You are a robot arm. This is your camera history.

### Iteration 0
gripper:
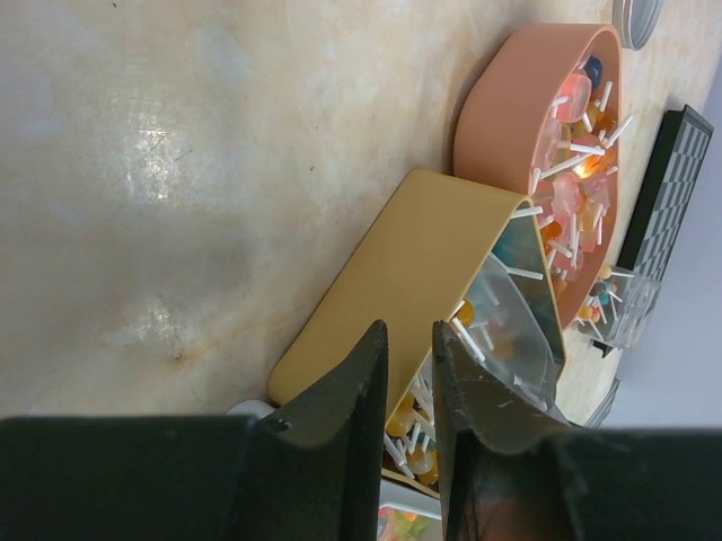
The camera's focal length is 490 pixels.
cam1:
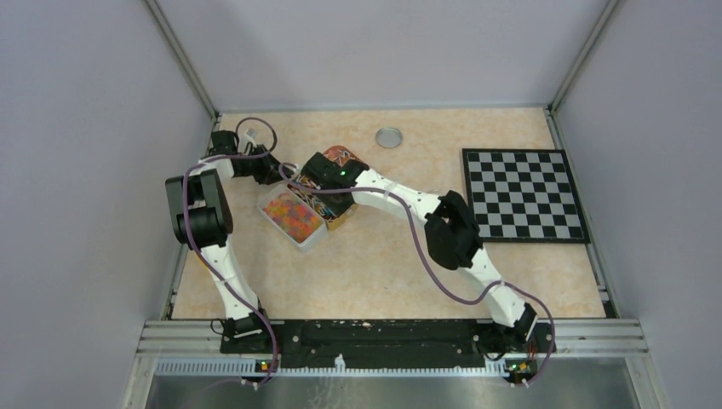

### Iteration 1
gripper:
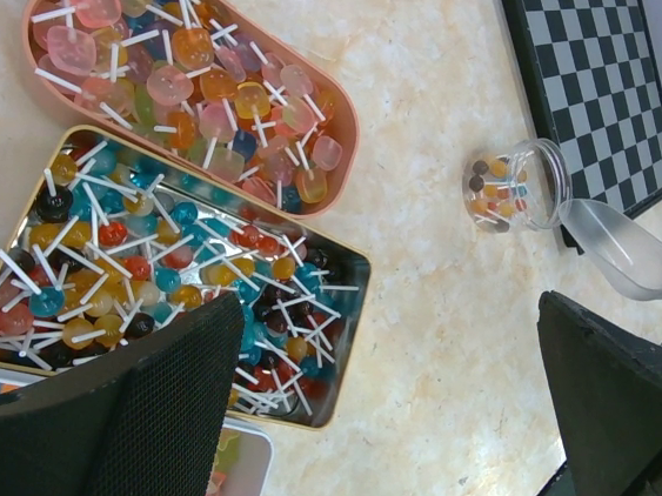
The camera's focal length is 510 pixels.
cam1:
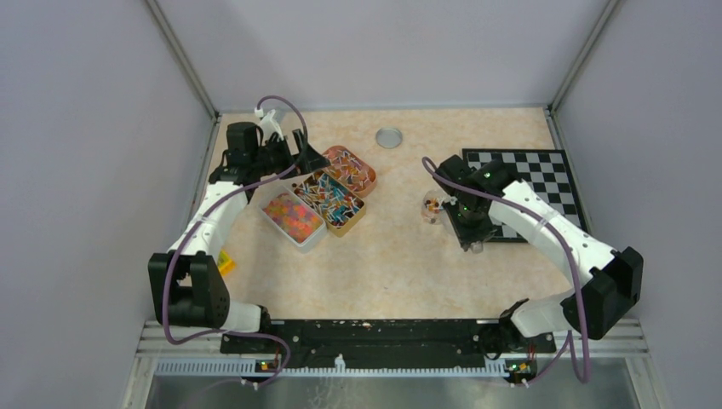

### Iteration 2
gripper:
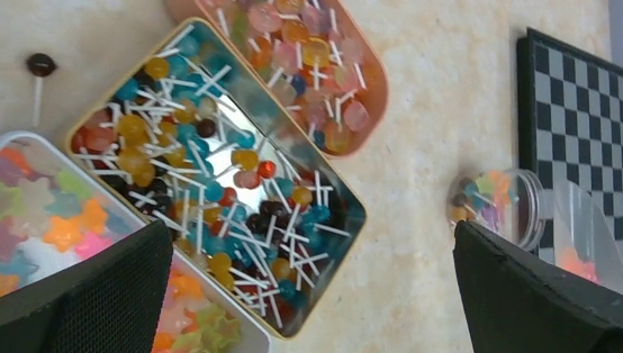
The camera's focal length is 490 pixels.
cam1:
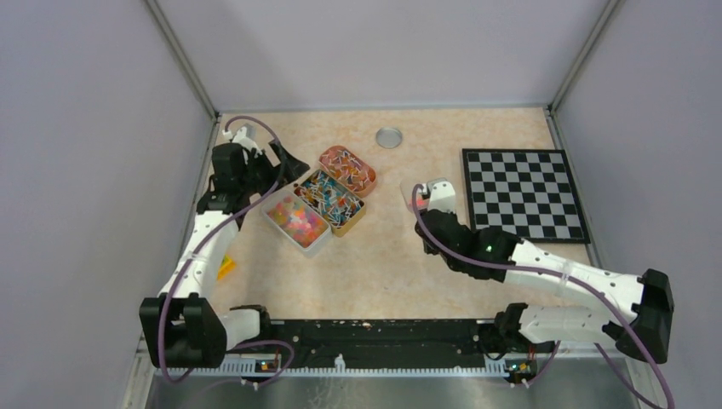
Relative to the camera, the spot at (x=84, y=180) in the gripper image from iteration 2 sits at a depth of 23.7 cm.
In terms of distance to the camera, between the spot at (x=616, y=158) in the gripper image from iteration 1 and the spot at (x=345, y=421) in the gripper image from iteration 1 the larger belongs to the spot at (x=616, y=158) in the gripper image from iteration 1.
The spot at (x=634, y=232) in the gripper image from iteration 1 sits 42.4 cm from the camera.
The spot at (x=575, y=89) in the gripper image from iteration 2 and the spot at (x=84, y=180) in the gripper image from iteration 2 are 63.3 cm apart.
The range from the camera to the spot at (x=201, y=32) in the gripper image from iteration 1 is 28.8 cm.
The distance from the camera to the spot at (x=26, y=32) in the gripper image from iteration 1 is 24.9 cm.
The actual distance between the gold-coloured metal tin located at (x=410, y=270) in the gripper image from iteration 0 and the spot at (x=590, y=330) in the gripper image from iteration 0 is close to 42.8 cm.
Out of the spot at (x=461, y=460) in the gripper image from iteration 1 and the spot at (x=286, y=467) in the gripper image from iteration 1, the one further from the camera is the spot at (x=461, y=460) in the gripper image from iteration 1.
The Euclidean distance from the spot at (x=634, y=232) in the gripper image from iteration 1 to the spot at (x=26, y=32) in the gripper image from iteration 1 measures 45.4 cm.
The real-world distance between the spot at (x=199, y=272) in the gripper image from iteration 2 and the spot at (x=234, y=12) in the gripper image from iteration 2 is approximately 16.7 cm.
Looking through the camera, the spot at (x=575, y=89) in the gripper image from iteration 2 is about 64.8 cm away.
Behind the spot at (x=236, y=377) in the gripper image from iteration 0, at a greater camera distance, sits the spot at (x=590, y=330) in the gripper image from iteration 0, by 35.7 cm.
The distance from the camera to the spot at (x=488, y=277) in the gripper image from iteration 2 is 12.0 cm.
